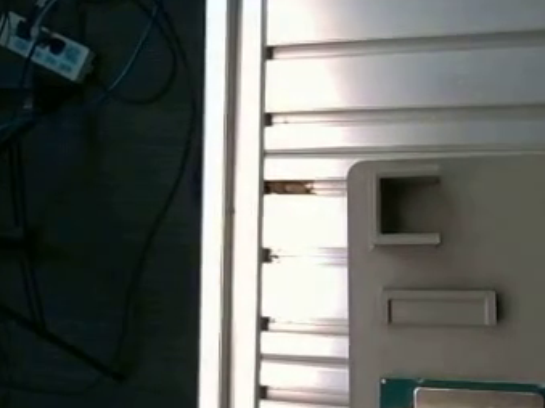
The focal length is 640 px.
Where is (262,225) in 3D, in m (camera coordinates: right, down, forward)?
(-0.006, 0.013, 0.367)

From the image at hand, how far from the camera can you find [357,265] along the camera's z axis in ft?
1.145

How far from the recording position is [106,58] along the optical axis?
1253 millimetres

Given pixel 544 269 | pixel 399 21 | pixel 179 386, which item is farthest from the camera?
pixel 179 386

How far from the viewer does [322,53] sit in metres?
0.368

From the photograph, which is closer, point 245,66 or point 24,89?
point 245,66

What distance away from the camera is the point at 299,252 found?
36.3 cm

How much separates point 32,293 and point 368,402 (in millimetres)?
1070

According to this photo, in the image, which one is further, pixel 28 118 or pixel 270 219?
pixel 28 118

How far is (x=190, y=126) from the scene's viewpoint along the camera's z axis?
119.7 cm

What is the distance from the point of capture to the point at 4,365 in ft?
4.155

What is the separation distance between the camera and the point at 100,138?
49.07 inches

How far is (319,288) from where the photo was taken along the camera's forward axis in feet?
1.175

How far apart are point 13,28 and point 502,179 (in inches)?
48.09

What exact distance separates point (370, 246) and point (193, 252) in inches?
33.79

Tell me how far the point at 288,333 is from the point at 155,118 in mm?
920

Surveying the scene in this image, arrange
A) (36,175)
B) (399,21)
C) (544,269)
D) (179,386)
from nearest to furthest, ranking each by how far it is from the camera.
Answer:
(544,269), (399,21), (179,386), (36,175)

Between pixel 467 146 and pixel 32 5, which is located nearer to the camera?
pixel 467 146

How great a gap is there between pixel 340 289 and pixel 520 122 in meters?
0.129

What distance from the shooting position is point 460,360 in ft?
1.093

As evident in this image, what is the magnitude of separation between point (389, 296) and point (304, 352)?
2.32 inches

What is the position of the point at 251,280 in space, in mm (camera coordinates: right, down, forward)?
(-12, 44, 364)

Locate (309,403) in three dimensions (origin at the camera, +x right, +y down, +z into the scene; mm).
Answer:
(20, 112, 354)
